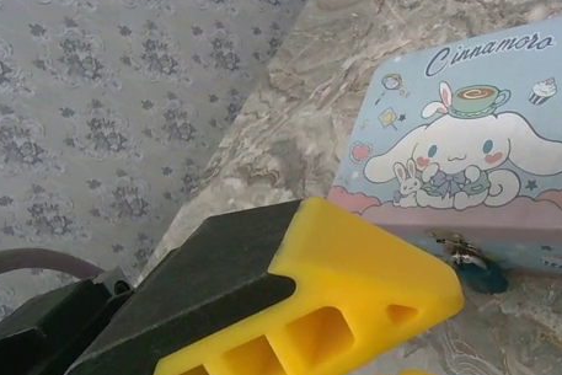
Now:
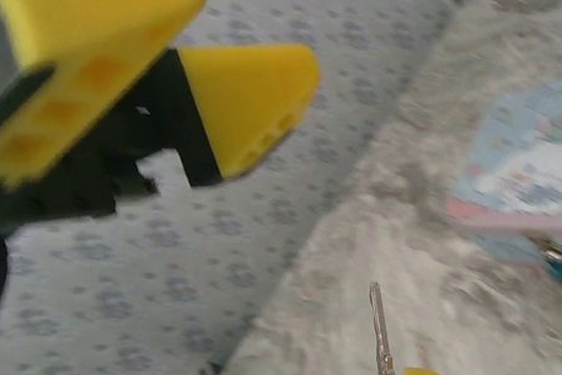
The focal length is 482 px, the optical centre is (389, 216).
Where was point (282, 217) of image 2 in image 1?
[128, 207]
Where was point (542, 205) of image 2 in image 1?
[450, 198]
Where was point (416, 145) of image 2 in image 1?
[290, 119]
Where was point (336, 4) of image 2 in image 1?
out of view
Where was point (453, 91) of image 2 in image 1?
[330, 55]
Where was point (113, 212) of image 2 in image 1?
moved
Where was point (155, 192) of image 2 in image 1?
moved
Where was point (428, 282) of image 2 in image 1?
hidden
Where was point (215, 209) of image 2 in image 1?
[32, 203]
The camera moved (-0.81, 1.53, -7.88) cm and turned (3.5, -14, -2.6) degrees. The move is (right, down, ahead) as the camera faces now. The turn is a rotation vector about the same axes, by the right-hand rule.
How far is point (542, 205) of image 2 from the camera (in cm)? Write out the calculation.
Match in image 1: (450, 198)
Lens distortion: small
Corrected for the turn = (450, 198) rotated by (-3.5, 14, 2.6) degrees = (576, 233)
Disparity in x = 576 - 542 = 34 px
Pixels from centre = 576 - 389 = 187 px
Depth = (focal length * move right - pixels from centre * move ahead) / disparity = (482 * (-0.81) - 187 * (-7.88)) / 34 = (-390.42 - (-1473.56)) / 34 = 1083.14 / 34 = 31.9 cm
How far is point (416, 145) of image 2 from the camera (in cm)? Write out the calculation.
Match in image 1: (290, 119)
Lens distortion: small
Corrected for the turn = (290, 119) rotated by (-3.5, 14, 2.6) degrees = (413, 149)
Disparity in y = 149 - 145 = 4 px, too small to triangulate
Depth ≈ 62.4 cm
